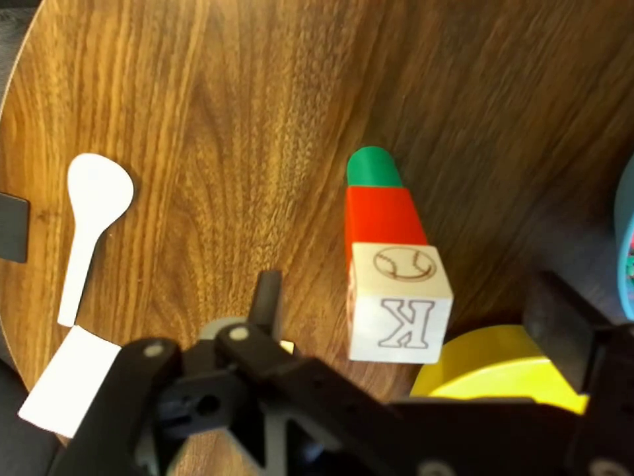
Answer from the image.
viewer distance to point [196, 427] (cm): 11.4
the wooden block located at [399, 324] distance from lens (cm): 15.3
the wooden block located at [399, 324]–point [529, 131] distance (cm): 17.7
